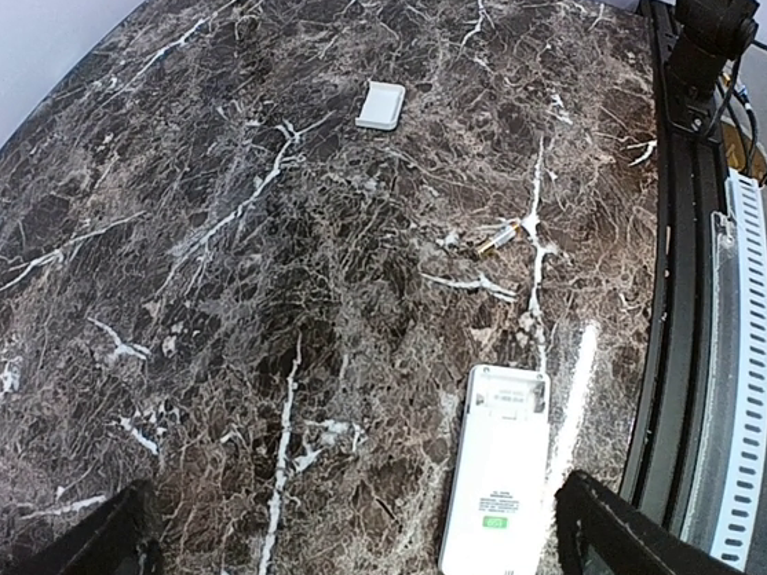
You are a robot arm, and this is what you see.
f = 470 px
[request] If the end effector should aim straight at the white remote control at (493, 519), what in-plane move is needed in metres? Reply in plain English.
[reply] Adjust 0.081 m right and 0.148 m down.
[request] Camera distance of the white remote control in metres? Reply in plain English.
[reply] Roughly 0.237 m from the viewpoint.
